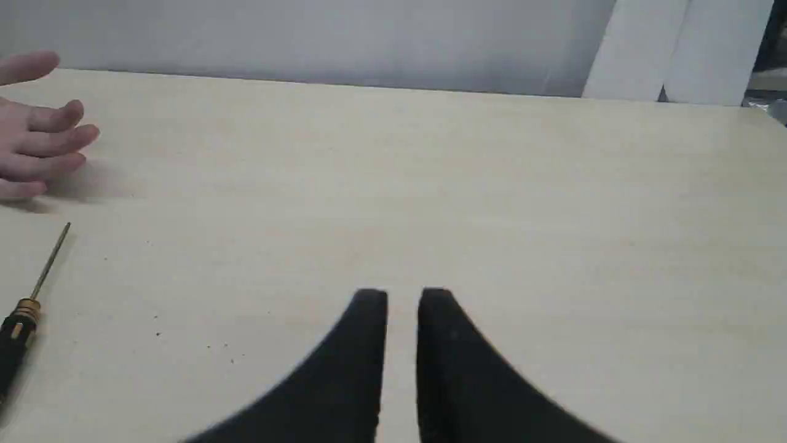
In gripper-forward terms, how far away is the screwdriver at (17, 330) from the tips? about 15.6 centimeters
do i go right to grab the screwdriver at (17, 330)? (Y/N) N
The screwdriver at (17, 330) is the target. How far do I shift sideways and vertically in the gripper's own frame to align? left 21.3 centimeters, then down 10.7 centimeters
